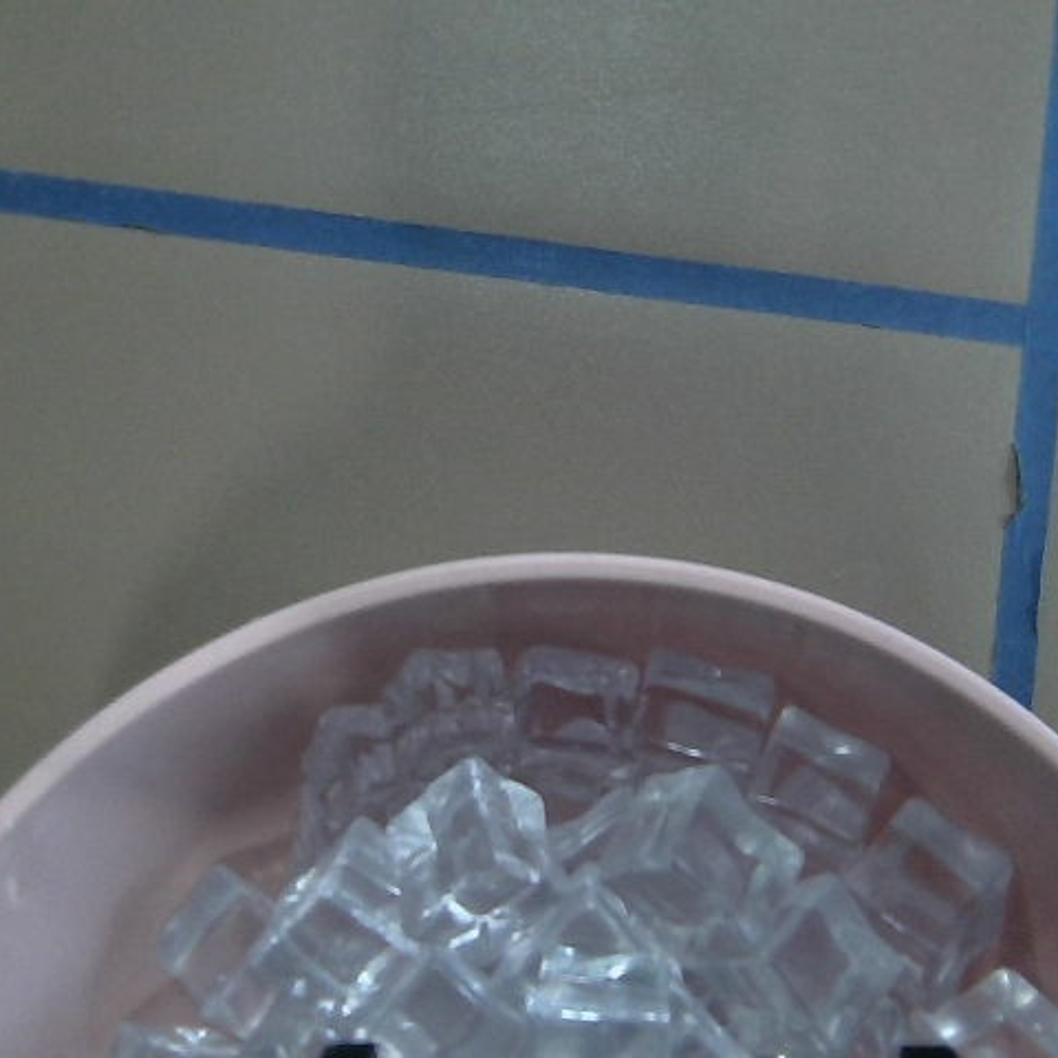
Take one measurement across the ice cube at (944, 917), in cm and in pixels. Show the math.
Real size ≈ 2.7 cm
Edge pixels: (867, 852), (986, 953)
Apparent size = √((986 - 867)² + (953 - 852)²) = 156 px
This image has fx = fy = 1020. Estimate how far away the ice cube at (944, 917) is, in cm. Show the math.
Depth = focal length · real size / apparent size = 1020 · 2.7 / 156 = 17.7 cm
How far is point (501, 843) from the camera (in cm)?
17.5
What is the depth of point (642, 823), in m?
0.17
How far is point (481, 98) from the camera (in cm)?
23.9
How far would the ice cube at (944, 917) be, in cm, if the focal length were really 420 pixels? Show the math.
Depth = focal length · real size / apparent size = 420 · 2.7 / 156 = 7.3 cm
